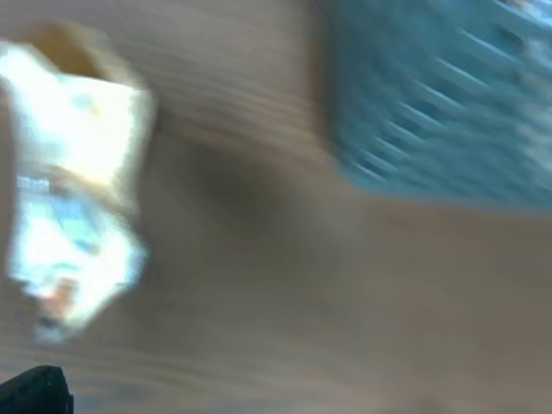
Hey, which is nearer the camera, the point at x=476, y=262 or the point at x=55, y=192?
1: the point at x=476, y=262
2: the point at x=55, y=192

2: the point at x=55, y=192

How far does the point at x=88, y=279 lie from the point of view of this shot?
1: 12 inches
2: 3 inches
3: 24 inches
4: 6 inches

1: 12 inches

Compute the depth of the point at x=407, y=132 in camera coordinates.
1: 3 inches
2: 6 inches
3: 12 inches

3: 12 inches

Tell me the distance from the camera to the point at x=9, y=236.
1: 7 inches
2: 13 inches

2: 13 inches

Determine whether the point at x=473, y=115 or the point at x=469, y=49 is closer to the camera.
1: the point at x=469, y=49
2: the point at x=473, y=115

1: the point at x=469, y=49

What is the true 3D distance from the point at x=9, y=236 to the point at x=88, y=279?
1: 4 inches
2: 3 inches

2: 3 inches

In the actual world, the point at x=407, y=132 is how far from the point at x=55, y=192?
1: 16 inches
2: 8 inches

2: 8 inches

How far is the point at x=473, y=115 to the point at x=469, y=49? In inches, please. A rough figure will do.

2 inches

